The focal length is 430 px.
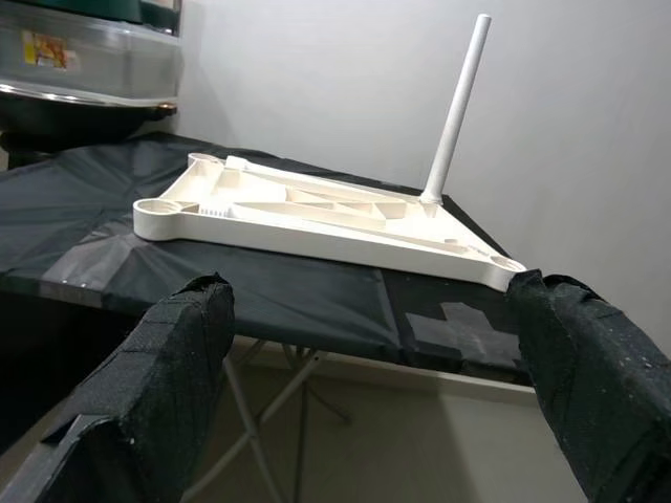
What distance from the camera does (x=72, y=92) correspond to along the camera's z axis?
890 millimetres

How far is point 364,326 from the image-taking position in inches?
18.17

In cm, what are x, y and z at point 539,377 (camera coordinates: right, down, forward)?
(4.4, 2.8, 9.0)

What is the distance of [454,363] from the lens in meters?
0.442

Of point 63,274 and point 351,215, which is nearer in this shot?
point 63,274

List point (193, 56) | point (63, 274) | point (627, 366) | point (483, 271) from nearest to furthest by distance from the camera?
1. point (627, 366)
2. point (63, 274)
3. point (483, 271)
4. point (193, 56)

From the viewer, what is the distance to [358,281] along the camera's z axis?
57.1cm

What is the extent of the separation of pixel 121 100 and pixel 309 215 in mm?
542

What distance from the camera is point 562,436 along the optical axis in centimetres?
8.2

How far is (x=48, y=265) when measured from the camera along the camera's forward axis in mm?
436

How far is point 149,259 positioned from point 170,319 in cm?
45.2

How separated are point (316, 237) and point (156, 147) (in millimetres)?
579

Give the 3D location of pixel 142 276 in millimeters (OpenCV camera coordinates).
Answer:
(-203, 31, 457)

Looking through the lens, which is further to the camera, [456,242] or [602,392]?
[456,242]

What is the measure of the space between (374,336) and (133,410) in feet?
1.309

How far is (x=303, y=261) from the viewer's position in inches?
23.32

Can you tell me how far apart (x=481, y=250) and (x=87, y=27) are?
2.868ft

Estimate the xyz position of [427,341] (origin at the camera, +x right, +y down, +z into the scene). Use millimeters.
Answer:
(103, 101, 461)

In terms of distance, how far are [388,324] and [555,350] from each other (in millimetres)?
399

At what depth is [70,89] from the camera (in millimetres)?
902

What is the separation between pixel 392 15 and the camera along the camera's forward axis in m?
1.095

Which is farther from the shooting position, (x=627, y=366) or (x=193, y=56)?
(x=193, y=56)

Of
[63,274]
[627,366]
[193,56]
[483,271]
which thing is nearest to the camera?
[627,366]
